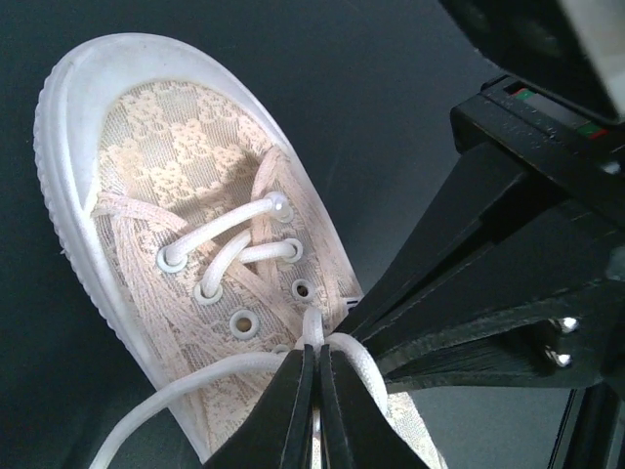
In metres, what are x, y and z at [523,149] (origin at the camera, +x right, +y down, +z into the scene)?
(0.053, -0.022, 0.095)

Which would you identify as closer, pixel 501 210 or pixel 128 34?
pixel 501 210

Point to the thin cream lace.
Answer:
(221, 367)

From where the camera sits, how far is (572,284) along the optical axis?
7.4 centimetres

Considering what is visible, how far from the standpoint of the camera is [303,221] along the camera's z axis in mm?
149

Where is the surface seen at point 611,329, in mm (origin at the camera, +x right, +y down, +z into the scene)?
(72, 22, 92)

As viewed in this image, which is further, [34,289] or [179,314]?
[34,289]

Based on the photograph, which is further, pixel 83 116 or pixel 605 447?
pixel 605 447

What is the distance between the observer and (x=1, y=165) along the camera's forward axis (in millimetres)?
149

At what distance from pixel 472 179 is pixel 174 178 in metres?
0.103

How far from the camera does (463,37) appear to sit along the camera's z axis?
314 mm

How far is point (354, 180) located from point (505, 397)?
0.157m

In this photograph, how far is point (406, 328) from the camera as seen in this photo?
0.096m

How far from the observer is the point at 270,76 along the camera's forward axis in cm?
21.9

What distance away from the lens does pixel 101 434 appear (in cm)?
14.0

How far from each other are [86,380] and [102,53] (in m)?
0.117

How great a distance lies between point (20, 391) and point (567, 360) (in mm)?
175

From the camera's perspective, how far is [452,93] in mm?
287
